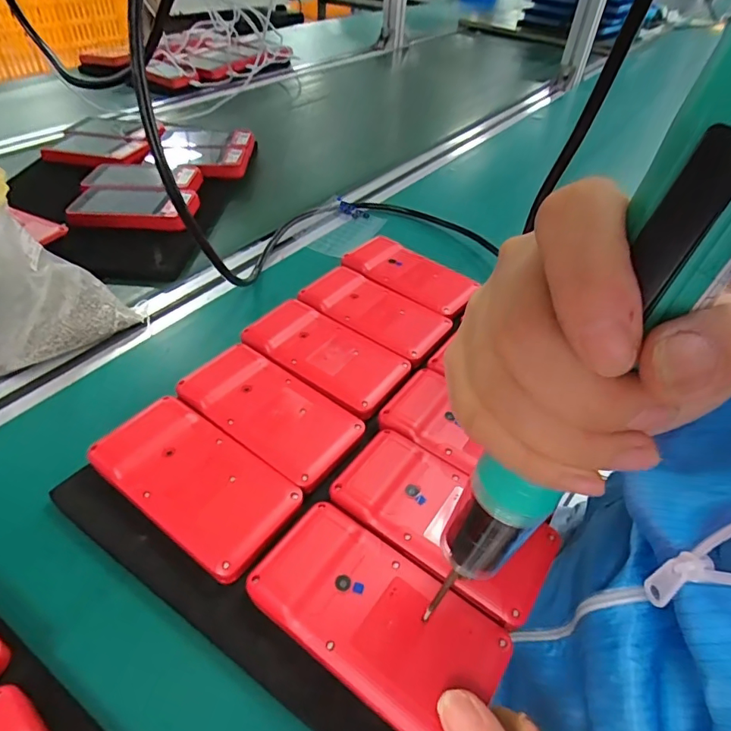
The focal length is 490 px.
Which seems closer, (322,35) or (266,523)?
(266,523)

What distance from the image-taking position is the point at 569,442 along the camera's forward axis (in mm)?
130

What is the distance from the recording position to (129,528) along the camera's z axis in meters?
0.27

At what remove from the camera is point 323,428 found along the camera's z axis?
12.24 inches

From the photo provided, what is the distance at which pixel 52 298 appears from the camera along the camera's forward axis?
386mm

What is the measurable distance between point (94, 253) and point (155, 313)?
11.3cm

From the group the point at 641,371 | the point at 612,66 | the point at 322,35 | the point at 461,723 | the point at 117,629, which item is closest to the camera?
the point at 641,371

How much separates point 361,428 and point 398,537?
0.248 feet

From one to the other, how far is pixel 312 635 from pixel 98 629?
0.11m

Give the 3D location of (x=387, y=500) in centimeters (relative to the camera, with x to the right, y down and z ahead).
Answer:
(1.3, 7.6, 27.7)

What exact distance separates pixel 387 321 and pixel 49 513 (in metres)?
0.26

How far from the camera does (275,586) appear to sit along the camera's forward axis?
0.24 m

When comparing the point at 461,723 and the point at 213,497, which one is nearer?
the point at 461,723

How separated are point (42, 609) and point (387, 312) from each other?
28.9 cm

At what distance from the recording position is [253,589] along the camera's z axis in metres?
0.24

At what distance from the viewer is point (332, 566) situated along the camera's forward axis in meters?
0.24

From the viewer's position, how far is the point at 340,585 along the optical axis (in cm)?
23.9

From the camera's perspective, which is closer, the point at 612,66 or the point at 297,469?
the point at 612,66

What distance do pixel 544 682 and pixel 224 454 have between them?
246mm

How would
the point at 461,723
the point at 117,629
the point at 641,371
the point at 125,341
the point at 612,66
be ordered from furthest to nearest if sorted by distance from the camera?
1. the point at 125,341
2. the point at 117,629
3. the point at 612,66
4. the point at 461,723
5. the point at 641,371

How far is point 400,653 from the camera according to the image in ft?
0.73

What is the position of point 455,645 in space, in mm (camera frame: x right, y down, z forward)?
(41, 129, 225)

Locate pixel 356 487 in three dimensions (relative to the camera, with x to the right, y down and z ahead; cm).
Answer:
(-0.5, 7.0, 27.9)
